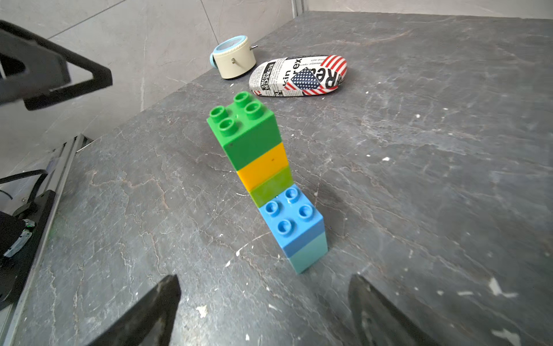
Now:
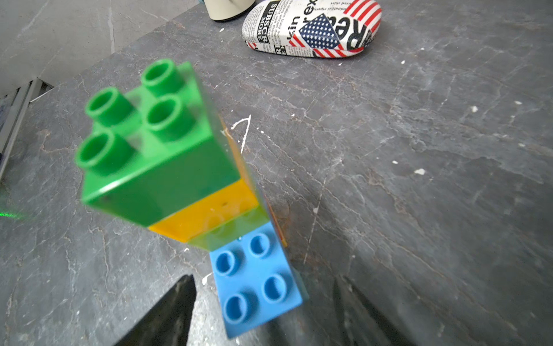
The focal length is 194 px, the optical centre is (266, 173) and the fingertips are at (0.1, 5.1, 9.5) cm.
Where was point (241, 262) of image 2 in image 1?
[280, 207]
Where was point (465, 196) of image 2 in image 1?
[417, 169]
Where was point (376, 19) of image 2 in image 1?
[343, 67]
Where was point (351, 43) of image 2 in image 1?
[328, 84]
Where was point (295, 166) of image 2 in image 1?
[298, 168]
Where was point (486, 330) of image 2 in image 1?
[440, 248]
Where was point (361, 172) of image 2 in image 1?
[346, 165]
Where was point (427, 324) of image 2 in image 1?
[401, 251]
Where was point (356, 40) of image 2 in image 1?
[331, 81]
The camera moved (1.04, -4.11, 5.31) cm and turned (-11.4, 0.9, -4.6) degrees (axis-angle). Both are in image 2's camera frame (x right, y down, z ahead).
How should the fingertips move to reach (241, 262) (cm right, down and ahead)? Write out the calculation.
In image 1: (280, 207)
Lens distortion: small
Corrected for the turn = (280, 207) rotated by (11.4, -0.9, 4.6) degrees = (276, 169)
Disparity in y = 169 - 262 = -93 px
Pixels from centre = 169 - 173 = -4 px
Depth = (focal length · move down - pixels from centre · move ahead) / disparity = (194 · (-4.11) - (-4) · 5.31) / (-93) = (-797.34 - (-21.24)) / (-93) = -776.1 / (-93) = 8.3 cm
Right of the camera ≈ -1.1 cm
Down from the camera ≈ 3.6 cm
From the fingertips = (right, down, depth) - fingertips = (-1.1, 3.6, 8.3) - (0.1, 5.1, 9.5) = (-1.2, -1.5, -1.2) cm
If I closed now, would that point be between the fingertips? no
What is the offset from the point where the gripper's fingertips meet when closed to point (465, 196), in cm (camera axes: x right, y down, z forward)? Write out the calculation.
In image 1: (417, 169)
Lens distortion: small
Corrected for the turn = (417, 169) rotated by (11.4, -0.9, 4.6) degrees = (416, 142)
Disparity in y = 142 - 196 = -54 px
Pixels from centre = 142 - 173 = -31 px
Depth = (focal length · move down - pixels from centre · move ahead) / disparity = (194 · (-4.11) - (-31) · 5.31) / (-54) = (-797.34 - (-164.61)) / (-54) = -632.73 / (-54) = 11.7 cm
Right of the camera = (x - centre x) · depth / focal length = (465 - 266) · 11.7 / 194 = 12.0 cm
Down from the camera = (y - centre y) · depth / focal length = (196 - 173) · 11.7 / 194 = 1.4 cm
From the fingertips = (right, down, depth) - fingertips = (12.0, 1.4, 11.7) - (0.1, 5.1, 9.5) = (11.9, -3.7, 2.2) cm
If I closed now, would that point be between the fingertips? no
